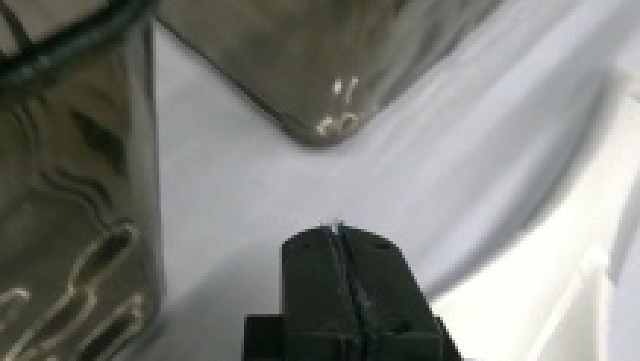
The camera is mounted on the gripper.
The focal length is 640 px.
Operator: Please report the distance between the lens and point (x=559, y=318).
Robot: around 133 millimetres
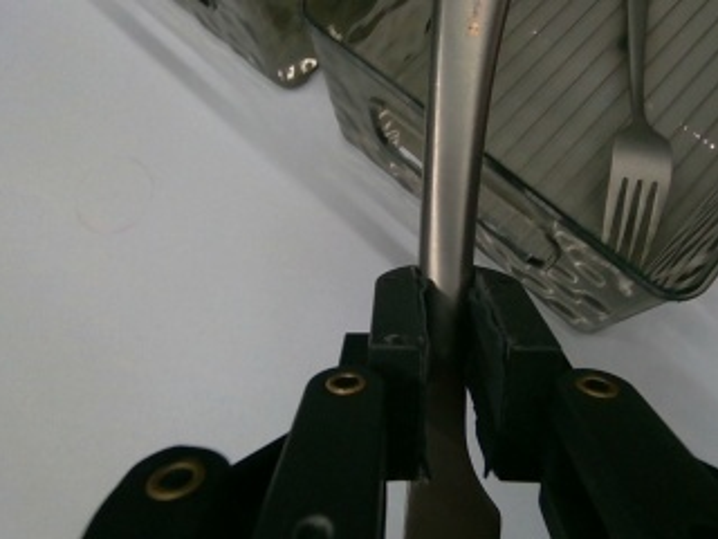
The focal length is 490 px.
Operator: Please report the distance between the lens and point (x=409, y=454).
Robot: around 75 millimetres
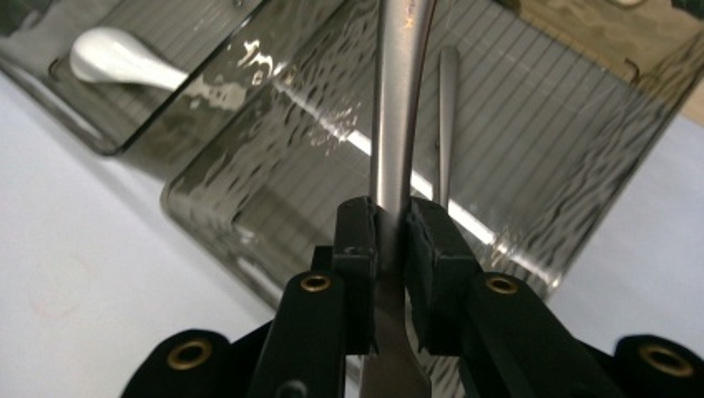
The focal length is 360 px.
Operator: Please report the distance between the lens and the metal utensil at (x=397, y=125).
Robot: around 89 millimetres
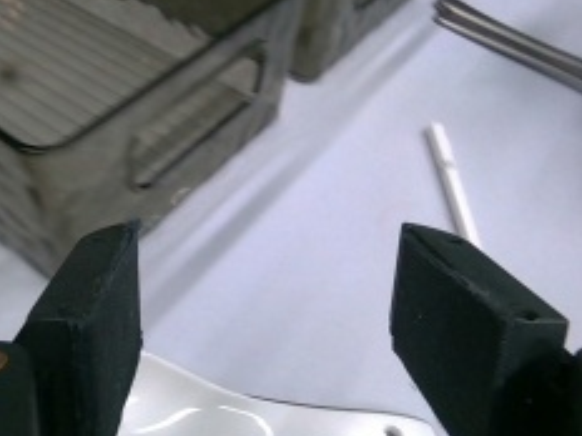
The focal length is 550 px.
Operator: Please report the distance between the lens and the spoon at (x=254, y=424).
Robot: around 185 millimetres
